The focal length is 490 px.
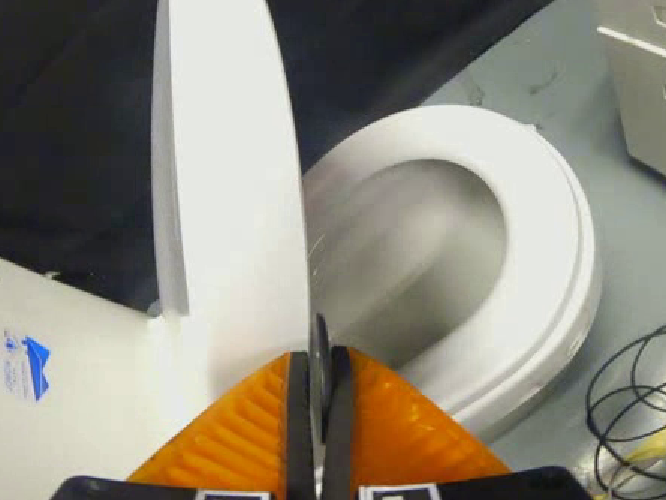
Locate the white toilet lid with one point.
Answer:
(228,159)

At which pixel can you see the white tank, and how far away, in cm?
(3, 369), 36.5 cm

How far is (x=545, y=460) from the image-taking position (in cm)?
60.7

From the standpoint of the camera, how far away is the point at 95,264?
42.73 inches

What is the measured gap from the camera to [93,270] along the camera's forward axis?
1.100 metres

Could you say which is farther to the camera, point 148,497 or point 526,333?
point 526,333

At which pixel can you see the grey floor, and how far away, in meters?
(662, 279), 0.596 meters

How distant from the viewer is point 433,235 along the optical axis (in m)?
0.528

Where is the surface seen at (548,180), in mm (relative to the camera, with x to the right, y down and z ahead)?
(162, -54, 340)

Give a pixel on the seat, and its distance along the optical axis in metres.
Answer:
[557,249], 0.317 metres

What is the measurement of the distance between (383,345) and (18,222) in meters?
0.831

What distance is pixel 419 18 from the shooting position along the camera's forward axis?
85.8 cm

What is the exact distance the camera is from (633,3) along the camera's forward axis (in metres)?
0.327

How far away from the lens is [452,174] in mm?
456

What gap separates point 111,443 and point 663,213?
779mm

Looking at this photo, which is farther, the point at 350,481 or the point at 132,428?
the point at 132,428

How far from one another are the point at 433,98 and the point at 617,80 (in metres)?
0.555

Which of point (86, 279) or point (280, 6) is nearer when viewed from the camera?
point (280, 6)

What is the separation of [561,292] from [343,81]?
0.762 meters

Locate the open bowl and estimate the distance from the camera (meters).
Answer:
(422, 249), 0.540 meters

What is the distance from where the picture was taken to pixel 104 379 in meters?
0.439

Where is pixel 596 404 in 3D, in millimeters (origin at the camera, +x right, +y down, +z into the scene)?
(367, 270, 594)
